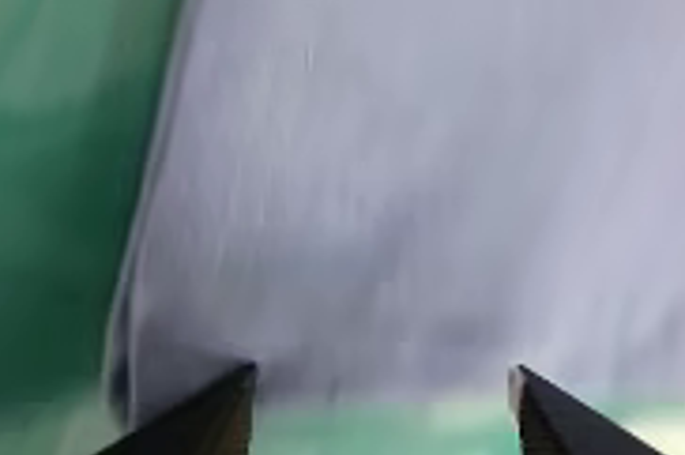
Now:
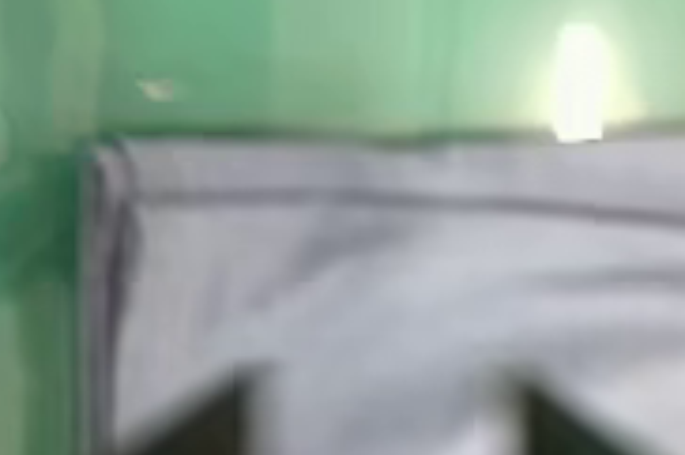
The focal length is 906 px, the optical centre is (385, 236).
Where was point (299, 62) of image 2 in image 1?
out of view
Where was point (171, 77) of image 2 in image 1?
out of view
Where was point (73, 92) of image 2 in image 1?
out of view
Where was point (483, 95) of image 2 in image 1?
out of view
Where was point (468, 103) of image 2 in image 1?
out of view
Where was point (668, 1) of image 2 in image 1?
out of view
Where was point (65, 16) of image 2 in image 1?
out of view
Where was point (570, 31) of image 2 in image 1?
out of view
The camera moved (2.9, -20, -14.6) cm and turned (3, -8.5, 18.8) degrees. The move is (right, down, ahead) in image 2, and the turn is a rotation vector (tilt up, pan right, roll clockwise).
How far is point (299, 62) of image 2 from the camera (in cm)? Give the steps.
Match in image 1: out of view, so can't triangulate
Estimated depth ≈ 26.7 cm
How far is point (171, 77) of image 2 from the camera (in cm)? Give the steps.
Match in image 1: out of view, so can't triangulate
Estimated depth ≈ 24.9 cm
